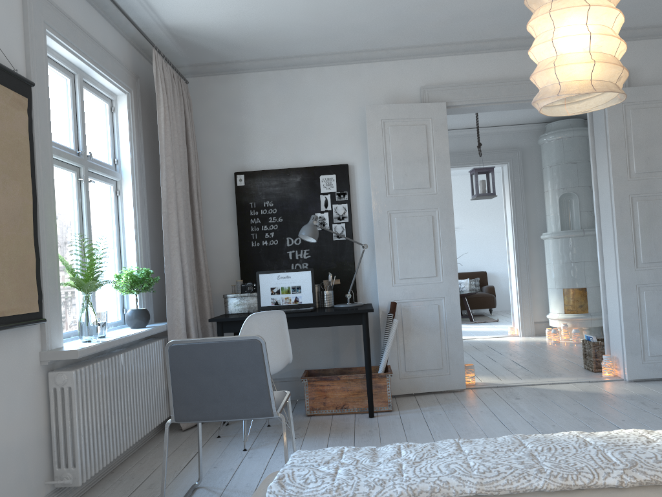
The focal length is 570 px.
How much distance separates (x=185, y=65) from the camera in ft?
15.6

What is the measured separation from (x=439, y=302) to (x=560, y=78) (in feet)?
9.07

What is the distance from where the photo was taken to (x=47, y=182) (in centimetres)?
282

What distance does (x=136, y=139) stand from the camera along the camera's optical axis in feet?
13.2

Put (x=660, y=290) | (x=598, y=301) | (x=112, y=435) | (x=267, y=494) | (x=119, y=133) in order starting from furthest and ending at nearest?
1. (x=598, y=301)
2. (x=660, y=290)
3. (x=119, y=133)
4. (x=112, y=435)
5. (x=267, y=494)

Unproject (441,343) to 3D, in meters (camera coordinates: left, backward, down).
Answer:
(-0.89, -4.62, 0.68)

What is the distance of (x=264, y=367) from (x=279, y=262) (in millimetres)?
2378

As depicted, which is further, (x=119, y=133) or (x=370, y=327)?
(x=370, y=327)

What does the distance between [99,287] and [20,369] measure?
65 cm

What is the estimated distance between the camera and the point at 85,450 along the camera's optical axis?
278 centimetres

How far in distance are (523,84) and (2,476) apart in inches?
173

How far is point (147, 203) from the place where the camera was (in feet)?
13.6

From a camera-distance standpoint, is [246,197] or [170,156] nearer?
[170,156]

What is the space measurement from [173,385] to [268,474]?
90cm

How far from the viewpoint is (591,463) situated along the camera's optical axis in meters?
1.19

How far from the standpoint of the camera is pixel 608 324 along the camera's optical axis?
4.91 meters

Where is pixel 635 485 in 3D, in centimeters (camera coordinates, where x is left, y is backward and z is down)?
(-61, -115, 45)

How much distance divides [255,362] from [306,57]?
3122 millimetres

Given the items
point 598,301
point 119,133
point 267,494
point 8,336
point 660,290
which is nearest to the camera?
point 267,494

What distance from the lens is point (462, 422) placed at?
147 inches

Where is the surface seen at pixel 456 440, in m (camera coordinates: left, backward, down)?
(-0.31, -1.42, 0.45)

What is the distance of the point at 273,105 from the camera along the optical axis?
4.81m
